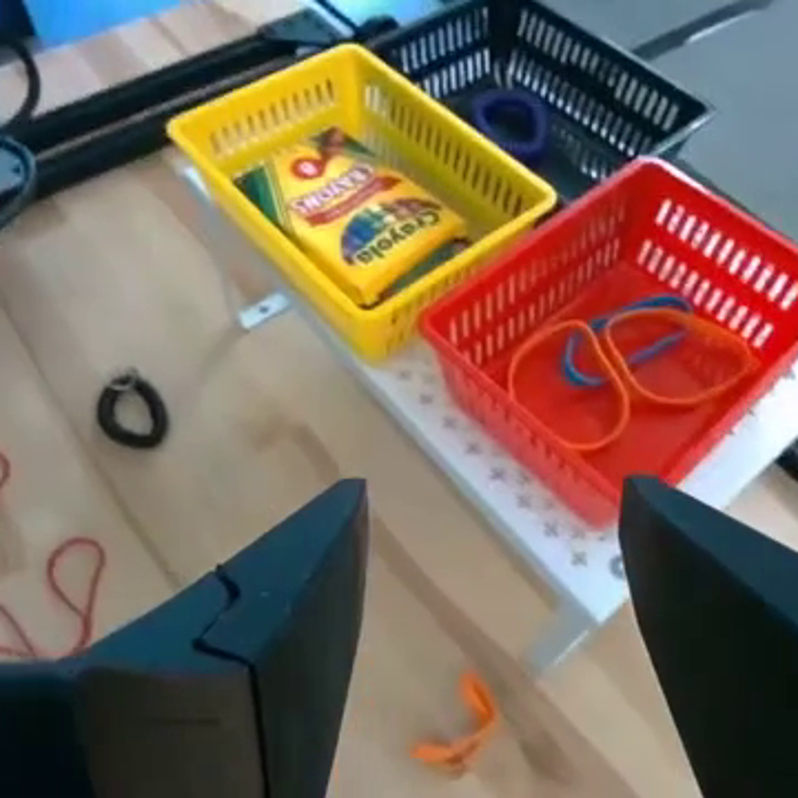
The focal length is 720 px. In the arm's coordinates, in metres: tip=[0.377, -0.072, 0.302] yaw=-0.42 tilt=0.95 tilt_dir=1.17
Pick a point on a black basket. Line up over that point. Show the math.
Black basket: at (497, 43)
Going straight down, the gripper lands at: (474, 772)
Error right in the picture ~ 0.018 m
Error up in the picture ~ 0.370 m
Picture right, in the arm's axes = (cos(yaw), sin(yaw)) = (cos(-0.42), sin(-0.42)) = (0.913, -0.408)
Picture up, in the arm's axes = (-sin(yaw), cos(yaw)) = (0.408, 0.913)
Move = error right * picture right + error up * picture up = 0.018 * (0.913, -0.408) + 0.370 * (0.408, 0.913) = (0.167, 0.330) m
Goal = tip + move = (0.377, -0.072) + (0.167, 0.330) = (0.544, 0.258) m
Length of the move = sqrt(0.167**2 + 0.330**2) = 0.370 m
Lined up to begin with (within 0.02 m)? 0.370 >= 0.02, so no
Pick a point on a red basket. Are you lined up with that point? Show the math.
Red basket: at (650, 240)
Going straight down, the gripper lands at: (474, 772)
Error right in the picture ~ 0.087 m
Error up in the picture ~ 0.216 m
Picture right, in the arm's axes = (cos(yaw), sin(yaw)) = (cos(-0.42), sin(-0.42)) = (0.913, -0.408)
Picture up, in the arm's axes = (-sin(yaw), cos(yaw)) = (0.408, 0.913)
Move = error right * picture right + error up * picture up = 0.087 * (0.913, -0.408) + 0.216 * (0.408, 0.913) = (0.168, 0.162) m
Goal = tip + move = (0.377, -0.072) + (0.168, 0.162) = (0.545, 0.090) m
Length of the move = sqrt(0.168**2 + 0.162**2) = 0.233 m
Lined up (within 0.02 m)? 0.233 >= 0.02, so no
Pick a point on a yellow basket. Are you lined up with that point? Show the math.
Yellow basket: at (340, 89)
Going straight down, the gripper lands at: (474, 772)
Error right in the picture ~ -0.069 m
Error up in the picture ~ 0.302 m
Picture right, in the arm's axes = (cos(yaw), sin(yaw)) = (cos(-0.42), sin(-0.42)) = (0.913, -0.408)
Picture up, in the arm's axes = (-sin(yaw), cos(yaw)) = (0.408, 0.913)
Move = error right * picture right + error up * picture up = -0.069 * (0.913, -0.408) + 0.302 * (0.408, 0.913) = (0.060, 0.304) m
Goal = tip + move = (0.377, -0.072) + (0.060, 0.304) = (0.437, 0.232) m
Length of the move = sqrt(0.060**2 + 0.304**2) = 0.310 m
Lined up (within 0.02 m)? 0.310 >= 0.02, so no
